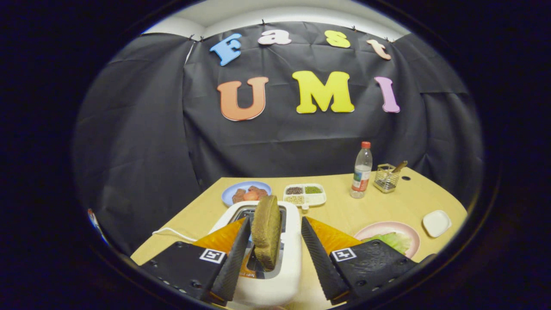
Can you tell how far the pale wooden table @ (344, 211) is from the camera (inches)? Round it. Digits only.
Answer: 15
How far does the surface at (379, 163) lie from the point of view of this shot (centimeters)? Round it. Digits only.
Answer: 78
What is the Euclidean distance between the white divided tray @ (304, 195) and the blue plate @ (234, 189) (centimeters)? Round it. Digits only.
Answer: 31
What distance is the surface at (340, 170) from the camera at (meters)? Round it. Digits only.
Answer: 0.81
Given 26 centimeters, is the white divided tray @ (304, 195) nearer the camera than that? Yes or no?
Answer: no
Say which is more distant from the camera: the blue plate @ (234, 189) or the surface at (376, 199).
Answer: blue plate @ (234, 189)
